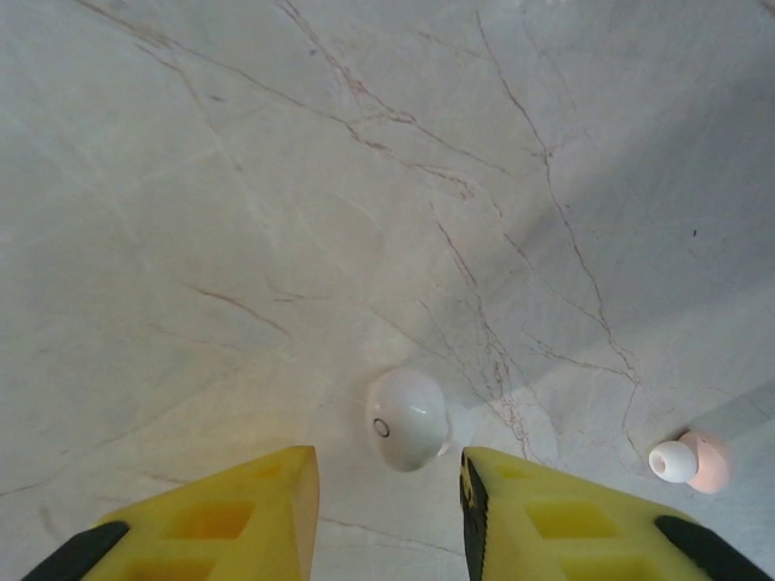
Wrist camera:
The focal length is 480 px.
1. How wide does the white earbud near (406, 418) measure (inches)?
Looks like 0.8 inches.
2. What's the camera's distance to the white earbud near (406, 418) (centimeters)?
Maybe 9.1 centimeters.
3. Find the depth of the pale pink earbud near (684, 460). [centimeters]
14.2 centimeters.
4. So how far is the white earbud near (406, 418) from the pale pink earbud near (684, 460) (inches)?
Estimated: 4.1 inches.
